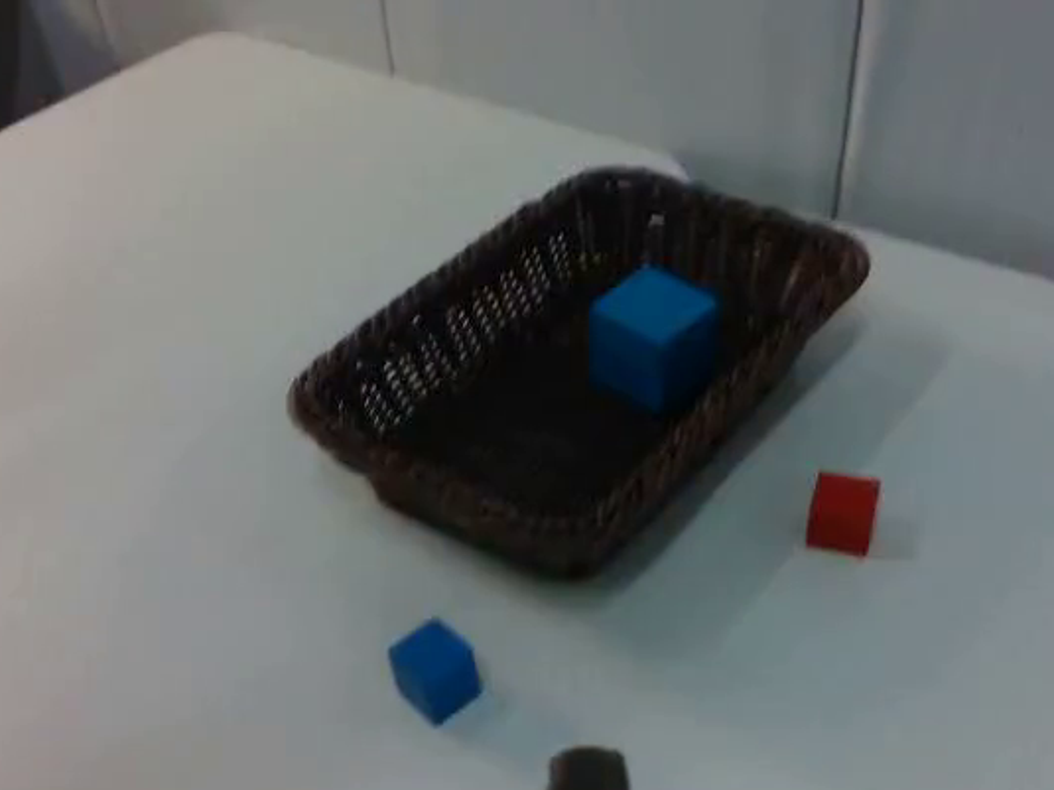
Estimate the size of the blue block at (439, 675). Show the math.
Real size ≈ 3.9 cm
Edge pixels: (409, 635), (462, 706)
Apparent size = sqrt((462 - 409)^2 + (706 - 635)^2) = 89 px
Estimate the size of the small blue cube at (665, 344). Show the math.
Real size ≈ 7.5 cm
Edge pixels: (594, 309), (714, 369)
Apparent size = sqrt((714 - 594)^2 + (369 - 309)^2) = 134 px
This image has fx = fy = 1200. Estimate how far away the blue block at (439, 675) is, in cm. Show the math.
Depth = focal length * real size / apparent size = 1200 * 3.9 / 89 = 52.6 cm
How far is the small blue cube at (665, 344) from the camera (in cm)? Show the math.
Depth = focal length * real size / apparent size = 1200 * 7.5 / 134 = 67.2 cm
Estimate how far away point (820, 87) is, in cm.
78.0
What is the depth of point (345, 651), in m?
0.557
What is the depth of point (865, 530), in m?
0.572
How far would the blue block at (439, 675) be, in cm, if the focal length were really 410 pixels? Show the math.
Depth = focal length * real size / apparent size = 410 * 3.9 / 89 = 18.0 cm
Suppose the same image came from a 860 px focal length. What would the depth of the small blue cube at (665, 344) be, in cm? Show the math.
Depth = focal length * real size / apparent size = 860 * 7.5 / 134 = 48.1 cm
